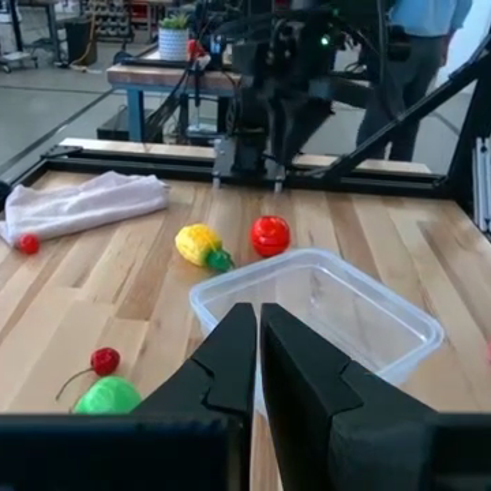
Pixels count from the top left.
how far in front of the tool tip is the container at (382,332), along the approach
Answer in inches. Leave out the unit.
10.8
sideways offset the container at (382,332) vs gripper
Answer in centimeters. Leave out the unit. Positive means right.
+14.0
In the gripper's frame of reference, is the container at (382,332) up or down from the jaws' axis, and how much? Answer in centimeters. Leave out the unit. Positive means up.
-16.3
